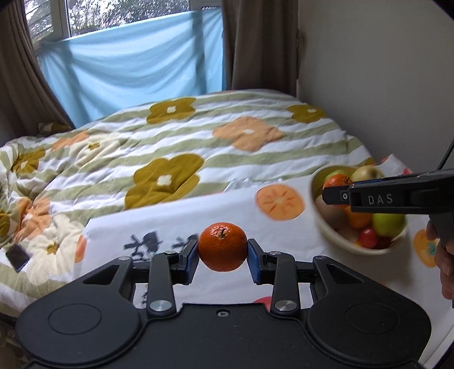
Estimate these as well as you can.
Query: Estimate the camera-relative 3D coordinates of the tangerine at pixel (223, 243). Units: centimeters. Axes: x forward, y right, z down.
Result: 13.2, 0.0, 3.0
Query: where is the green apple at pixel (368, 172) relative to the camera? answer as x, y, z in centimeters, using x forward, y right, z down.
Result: 30.0, 24.9, -4.2
